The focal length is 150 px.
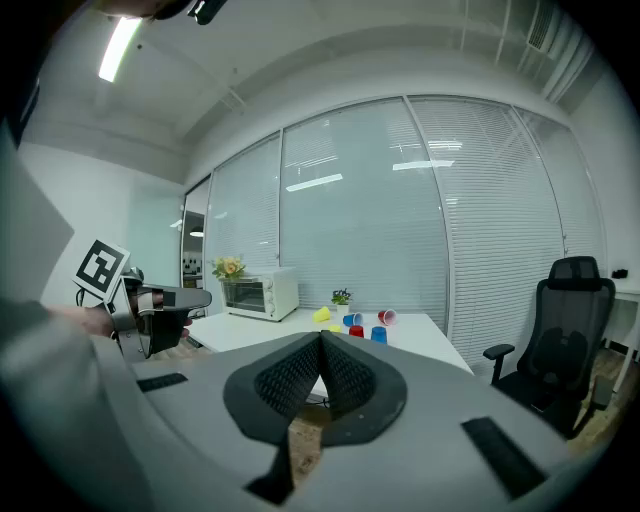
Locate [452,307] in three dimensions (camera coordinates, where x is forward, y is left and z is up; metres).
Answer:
(0.633, -0.697, -0.280)

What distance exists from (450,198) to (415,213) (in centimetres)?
23.0

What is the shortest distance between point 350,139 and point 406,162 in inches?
17.17

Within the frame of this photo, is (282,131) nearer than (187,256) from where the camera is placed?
Yes

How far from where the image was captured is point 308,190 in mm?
1028

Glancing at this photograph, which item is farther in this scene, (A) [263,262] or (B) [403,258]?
(A) [263,262]

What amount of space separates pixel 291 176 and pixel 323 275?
31.26 inches

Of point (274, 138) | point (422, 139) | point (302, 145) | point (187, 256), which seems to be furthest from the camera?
point (187, 256)

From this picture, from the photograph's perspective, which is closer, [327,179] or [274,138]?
[327,179]

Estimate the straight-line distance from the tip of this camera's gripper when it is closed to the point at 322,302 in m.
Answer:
0.88

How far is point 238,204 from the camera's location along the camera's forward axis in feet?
4.31

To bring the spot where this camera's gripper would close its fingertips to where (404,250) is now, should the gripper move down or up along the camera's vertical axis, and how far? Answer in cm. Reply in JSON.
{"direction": "up", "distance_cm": 7.8}

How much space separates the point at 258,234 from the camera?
117.6 centimetres

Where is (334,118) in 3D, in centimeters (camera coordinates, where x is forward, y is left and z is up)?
(98.4, -10.6, 111.3)

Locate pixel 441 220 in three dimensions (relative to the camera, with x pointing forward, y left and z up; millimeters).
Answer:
(697, -661, 191)

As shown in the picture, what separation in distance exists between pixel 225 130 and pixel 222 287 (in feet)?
7.47

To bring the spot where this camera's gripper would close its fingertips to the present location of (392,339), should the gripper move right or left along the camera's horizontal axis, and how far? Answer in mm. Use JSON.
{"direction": "right", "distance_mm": 274}

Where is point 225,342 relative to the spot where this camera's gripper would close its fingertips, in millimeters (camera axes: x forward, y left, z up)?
(397, 382, -302)

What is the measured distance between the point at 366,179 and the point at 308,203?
41.8 cm

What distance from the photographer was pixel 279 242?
1.08m

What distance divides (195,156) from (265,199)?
7.395 feet

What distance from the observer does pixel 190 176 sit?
1.87 meters

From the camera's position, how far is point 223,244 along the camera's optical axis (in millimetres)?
1357

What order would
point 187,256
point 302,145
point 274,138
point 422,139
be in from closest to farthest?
1. point 422,139
2. point 302,145
3. point 274,138
4. point 187,256

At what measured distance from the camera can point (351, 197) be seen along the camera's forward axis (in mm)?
911

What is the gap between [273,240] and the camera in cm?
111.2

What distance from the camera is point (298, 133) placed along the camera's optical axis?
43.38 inches
